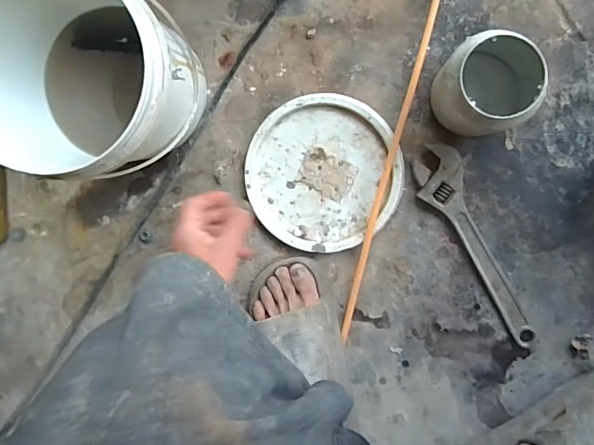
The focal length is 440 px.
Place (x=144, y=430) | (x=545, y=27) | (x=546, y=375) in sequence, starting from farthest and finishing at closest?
(x=546, y=375), (x=545, y=27), (x=144, y=430)

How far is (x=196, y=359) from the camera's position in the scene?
21.5 cm

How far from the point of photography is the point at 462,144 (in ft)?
1.75

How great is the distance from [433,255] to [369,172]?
13.8 cm

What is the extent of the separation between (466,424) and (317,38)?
54.3 centimetres

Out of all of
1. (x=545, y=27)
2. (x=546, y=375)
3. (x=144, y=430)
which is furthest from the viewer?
(x=546, y=375)

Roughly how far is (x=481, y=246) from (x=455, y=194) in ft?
0.25

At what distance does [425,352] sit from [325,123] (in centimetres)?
33.0

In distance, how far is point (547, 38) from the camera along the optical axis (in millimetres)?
489

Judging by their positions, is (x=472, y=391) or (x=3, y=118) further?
(x=472, y=391)

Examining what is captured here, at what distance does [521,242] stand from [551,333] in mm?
126

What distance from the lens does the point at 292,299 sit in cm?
57.3

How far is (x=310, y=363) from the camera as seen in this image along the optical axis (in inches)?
20.85

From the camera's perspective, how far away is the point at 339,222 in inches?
22.47

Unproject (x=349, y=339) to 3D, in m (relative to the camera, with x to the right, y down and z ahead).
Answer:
(0.076, 0.154, 0.602)

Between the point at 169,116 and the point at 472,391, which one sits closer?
the point at 169,116

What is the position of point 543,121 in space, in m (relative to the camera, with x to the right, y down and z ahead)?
(0.313, -0.128, 0.507)

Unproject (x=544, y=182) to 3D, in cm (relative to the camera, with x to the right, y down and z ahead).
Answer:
(31.5, -5.1, 51.6)

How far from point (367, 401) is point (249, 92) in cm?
44.2

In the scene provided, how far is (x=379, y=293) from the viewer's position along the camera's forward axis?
582mm

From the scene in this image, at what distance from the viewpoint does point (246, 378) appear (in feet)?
0.76

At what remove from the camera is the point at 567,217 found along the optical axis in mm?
515
